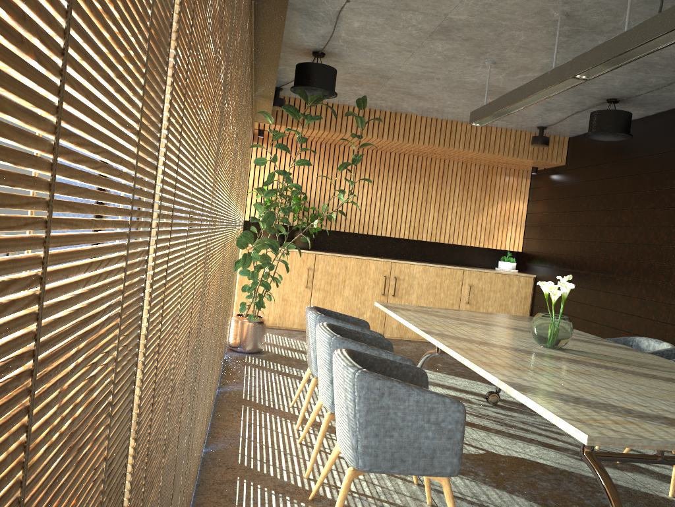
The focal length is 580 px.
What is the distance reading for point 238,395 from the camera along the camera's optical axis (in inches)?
212

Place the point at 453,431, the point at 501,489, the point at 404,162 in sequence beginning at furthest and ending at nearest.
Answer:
the point at 404,162
the point at 501,489
the point at 453,431

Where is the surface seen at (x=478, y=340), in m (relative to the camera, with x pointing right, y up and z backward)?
(1.02, -0.63, -4.21)

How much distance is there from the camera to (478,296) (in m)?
9.64

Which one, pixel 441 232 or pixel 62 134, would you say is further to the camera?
pixel 441 232

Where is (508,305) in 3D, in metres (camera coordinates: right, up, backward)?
(2.84, -0.87, -9.72)

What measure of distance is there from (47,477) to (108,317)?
238mm

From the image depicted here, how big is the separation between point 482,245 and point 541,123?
8.29ft

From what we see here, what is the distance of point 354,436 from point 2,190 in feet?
19.5

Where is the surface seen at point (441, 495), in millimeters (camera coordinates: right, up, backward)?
(662, -1540, -3726)

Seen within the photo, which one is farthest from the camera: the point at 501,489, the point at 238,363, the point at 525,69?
the point at 238,363

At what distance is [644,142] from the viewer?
734 centimetres

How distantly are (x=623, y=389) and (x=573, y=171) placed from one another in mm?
6504

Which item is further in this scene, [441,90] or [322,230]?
[322,230]

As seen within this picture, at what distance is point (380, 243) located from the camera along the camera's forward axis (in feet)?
33.4

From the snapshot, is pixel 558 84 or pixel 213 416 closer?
pixel 558 84

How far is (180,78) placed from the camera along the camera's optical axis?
1175 mm

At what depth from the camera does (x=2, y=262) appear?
428 millimetres

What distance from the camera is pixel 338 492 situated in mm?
3605

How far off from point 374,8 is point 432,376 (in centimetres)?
423

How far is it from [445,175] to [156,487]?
9089 mm

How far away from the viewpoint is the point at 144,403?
1169mm

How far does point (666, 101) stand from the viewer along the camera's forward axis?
6.63 meters
